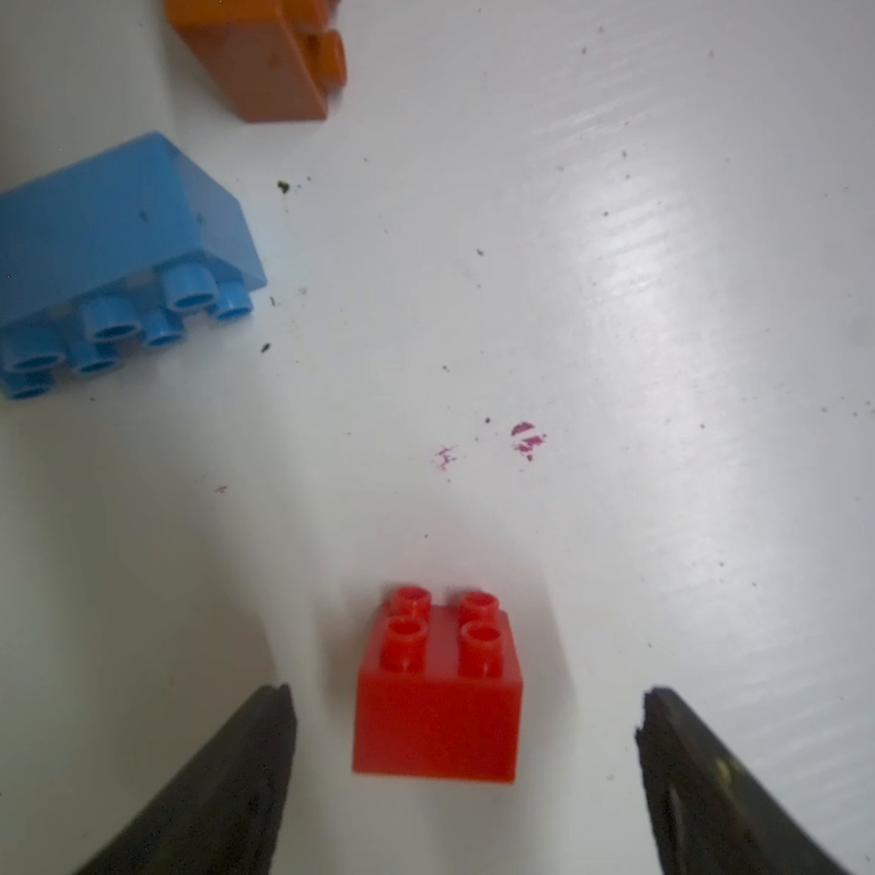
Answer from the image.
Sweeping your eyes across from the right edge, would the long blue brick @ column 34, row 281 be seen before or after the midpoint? After
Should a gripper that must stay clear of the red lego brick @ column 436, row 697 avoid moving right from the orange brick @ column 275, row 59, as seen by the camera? Yes
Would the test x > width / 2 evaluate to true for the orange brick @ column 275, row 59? No
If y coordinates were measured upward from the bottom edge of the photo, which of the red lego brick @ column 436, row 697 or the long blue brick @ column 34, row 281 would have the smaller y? The red lego brick
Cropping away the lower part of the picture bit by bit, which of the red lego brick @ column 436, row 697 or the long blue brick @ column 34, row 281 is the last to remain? The long blue brick
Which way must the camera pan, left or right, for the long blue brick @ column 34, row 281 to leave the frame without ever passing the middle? Right
